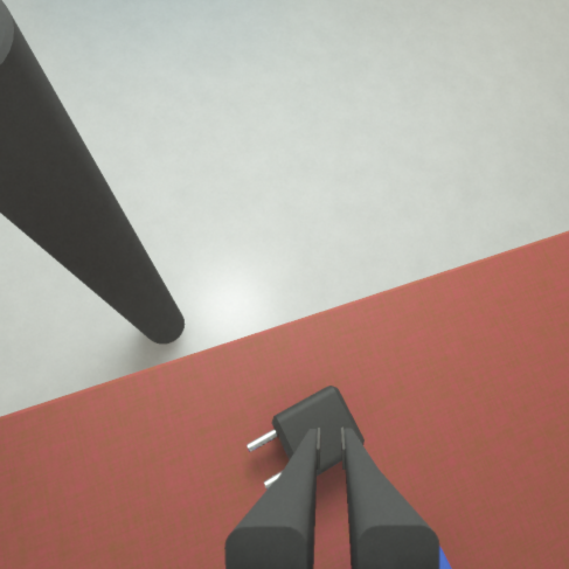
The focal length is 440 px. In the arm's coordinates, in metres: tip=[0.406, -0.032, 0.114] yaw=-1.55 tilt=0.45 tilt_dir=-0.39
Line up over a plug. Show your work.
Plug: at (307, 416)
Going straight down, the gripper lands at: (303, 430)
Gap right in the picture ≈ 0.002 m
Gap up in the picture ≈ 0.006 m
Picture right, in the arm's axes = (cos(yaw), sin(yaw)) = (cos(-1.55), sin(-1.55)) = (0.021, -1.000)
Picture up, in the arm's axes = (-sin(yaw), cos(yaw)) = (1.000, 0.021)
Move = gap right · picture right + gap up · picture up = 0.002 · (0.021, -1.000) + 0.006 · (1.000, 0.021) = (0.006, -0.002) m
Target = tip + move = (0.406, -0.032) + (0.006, -0.002) = (0.412, -0.034) m
Length of the move = √(0.006² + (-0.002)²) = 0.006 m
Lined up to begin with (within 0.02 m)? 0.006 < 0.02, so yes
